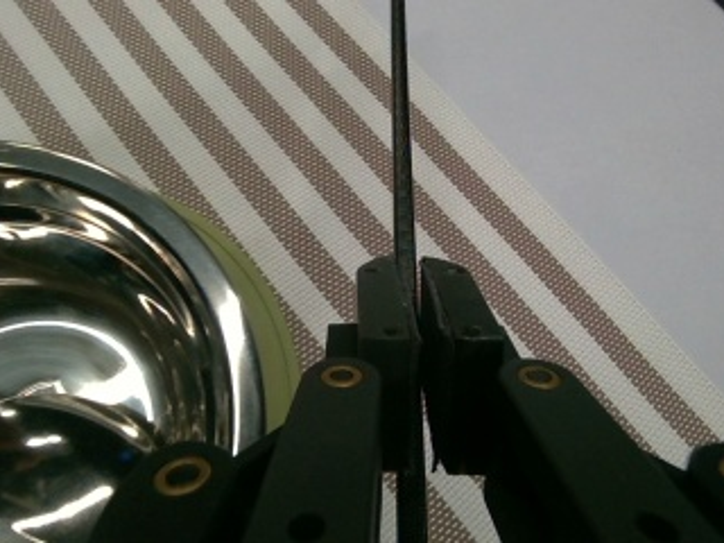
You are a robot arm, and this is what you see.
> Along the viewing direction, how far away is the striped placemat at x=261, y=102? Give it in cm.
19.2 cm
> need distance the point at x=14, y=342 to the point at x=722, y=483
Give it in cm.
17.2 cm
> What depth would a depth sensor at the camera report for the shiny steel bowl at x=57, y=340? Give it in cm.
14.9 cm
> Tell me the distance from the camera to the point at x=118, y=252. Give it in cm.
12.9 cm
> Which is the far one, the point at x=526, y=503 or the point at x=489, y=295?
the point at x=489, y=295
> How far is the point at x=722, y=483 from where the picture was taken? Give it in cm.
5.3 cm
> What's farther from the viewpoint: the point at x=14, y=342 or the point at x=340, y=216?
the point at x=340, y=216
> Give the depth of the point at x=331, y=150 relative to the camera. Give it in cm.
19.0 cm
